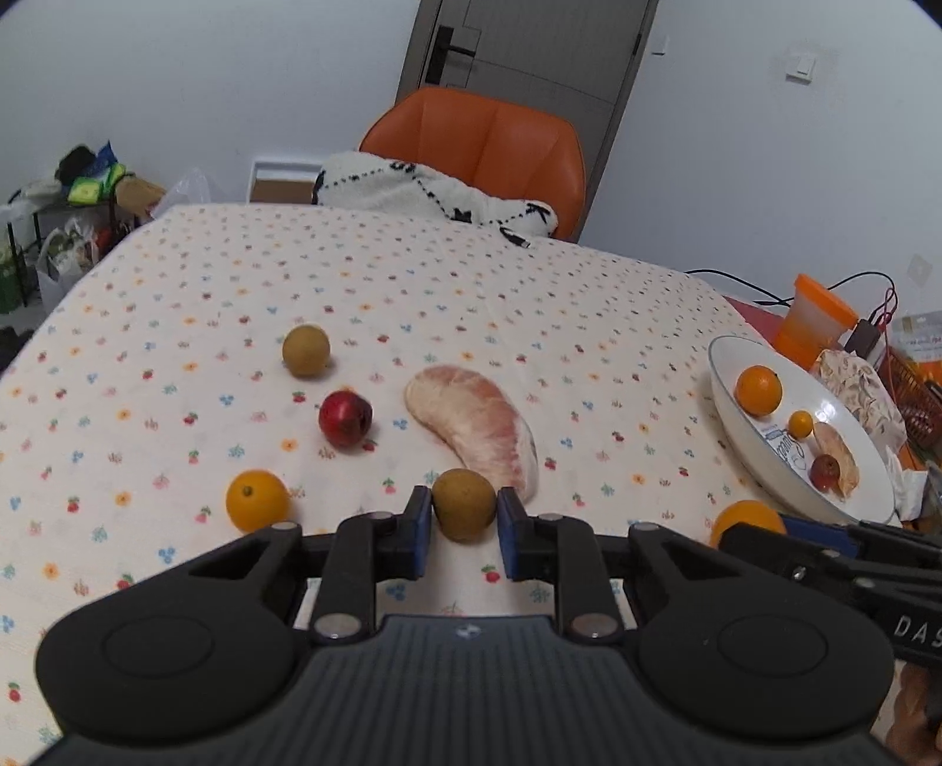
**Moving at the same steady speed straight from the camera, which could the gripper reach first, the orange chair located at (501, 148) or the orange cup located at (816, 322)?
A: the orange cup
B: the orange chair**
A

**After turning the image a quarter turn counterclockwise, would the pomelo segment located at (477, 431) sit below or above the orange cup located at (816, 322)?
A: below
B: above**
A

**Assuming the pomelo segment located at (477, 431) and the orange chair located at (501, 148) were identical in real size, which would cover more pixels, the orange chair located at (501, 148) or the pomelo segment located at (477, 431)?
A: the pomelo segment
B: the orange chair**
A

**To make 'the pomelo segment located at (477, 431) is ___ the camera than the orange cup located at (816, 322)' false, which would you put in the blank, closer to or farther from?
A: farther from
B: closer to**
A

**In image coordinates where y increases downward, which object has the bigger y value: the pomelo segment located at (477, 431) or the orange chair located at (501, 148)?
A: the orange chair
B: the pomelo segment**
B

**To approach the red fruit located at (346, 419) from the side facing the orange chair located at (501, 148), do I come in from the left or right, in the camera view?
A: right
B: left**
A

